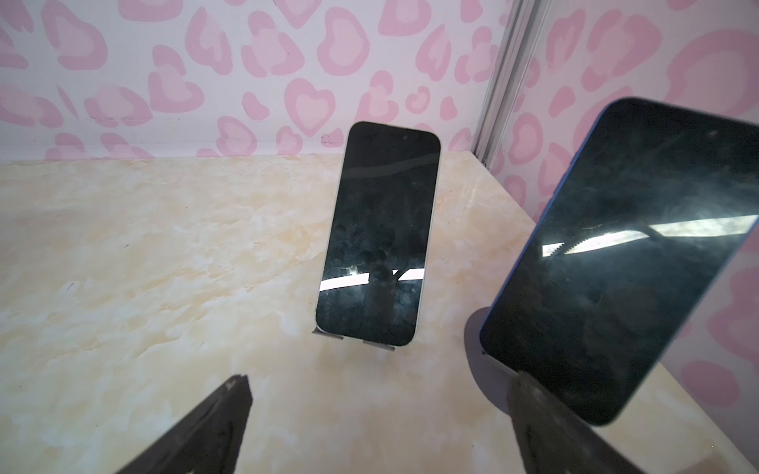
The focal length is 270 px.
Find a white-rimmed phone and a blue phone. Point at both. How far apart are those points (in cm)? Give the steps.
White-rimmed phone: at (378, 234), depth ≈ 18.8 cm
Blue phone: at (616, 254), depth ≈ 13.0 cm
Offset in the image plane ≈ 11.7 cm
Depth offset = 18.8 − 13.0 = 5.8 cm
Straight-line distance = √(offset in the image plane² + depth offset²) = √(11.7² + 5.8²) = 13.1 cm
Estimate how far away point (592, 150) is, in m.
0.13
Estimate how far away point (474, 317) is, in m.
0.22
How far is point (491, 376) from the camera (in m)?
0.19
